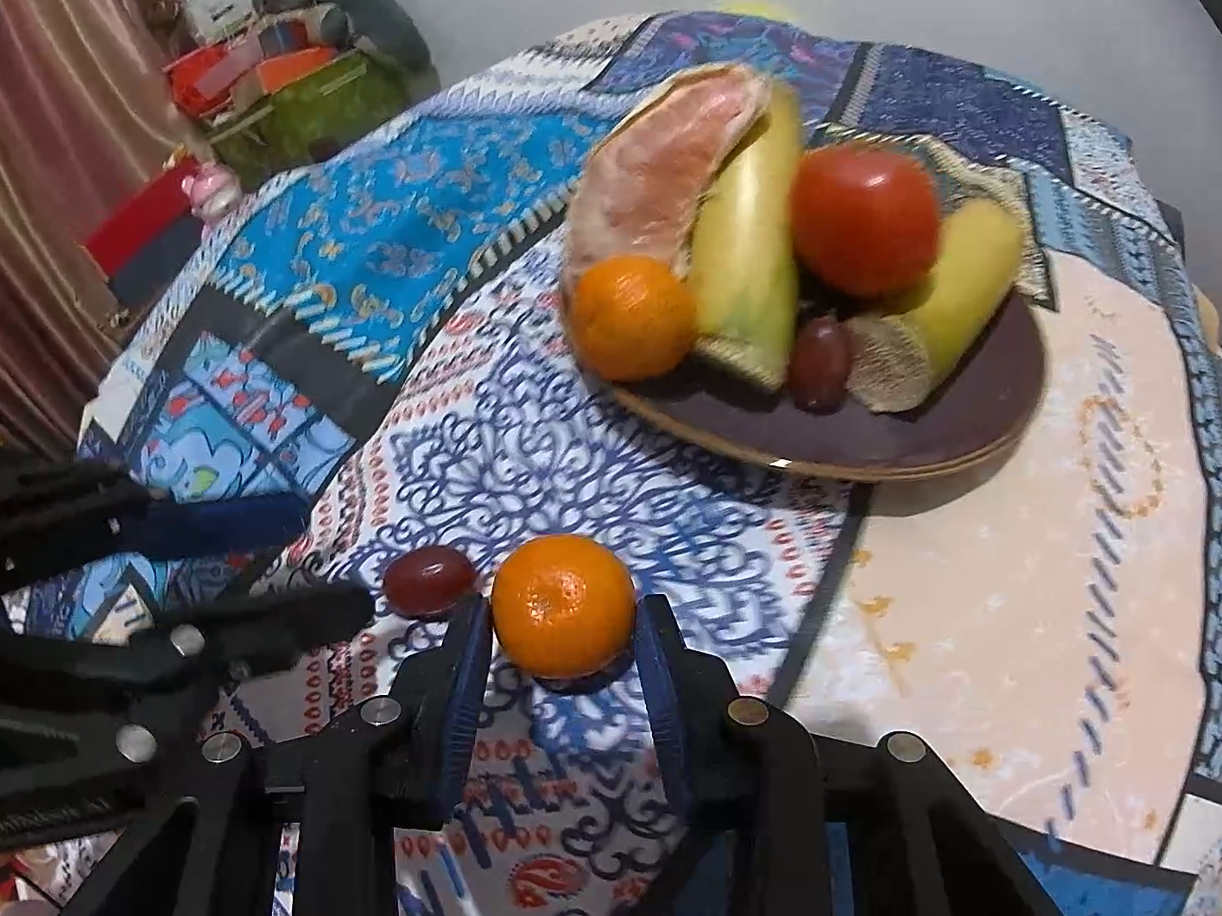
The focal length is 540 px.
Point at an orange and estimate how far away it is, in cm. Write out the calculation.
Position in the image: (561, 594)
Edge pixels: (563, 534), (563, 678)
Apparent size = 678 - 534 = 144 px
True size ~ 3.3 cm
Distance = focal length * true size / apparent size = 540 * 3.3 / 144 = 12.4 cm
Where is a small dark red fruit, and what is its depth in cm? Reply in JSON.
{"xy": [422, 586], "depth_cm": 14.3}
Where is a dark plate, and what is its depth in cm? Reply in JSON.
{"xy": [984, 407], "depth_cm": 12.7}
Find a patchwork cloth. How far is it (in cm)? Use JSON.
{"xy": [359, 348], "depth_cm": 22.6}
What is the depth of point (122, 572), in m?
0.19
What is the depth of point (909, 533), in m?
0.13
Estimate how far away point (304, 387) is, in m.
0.21
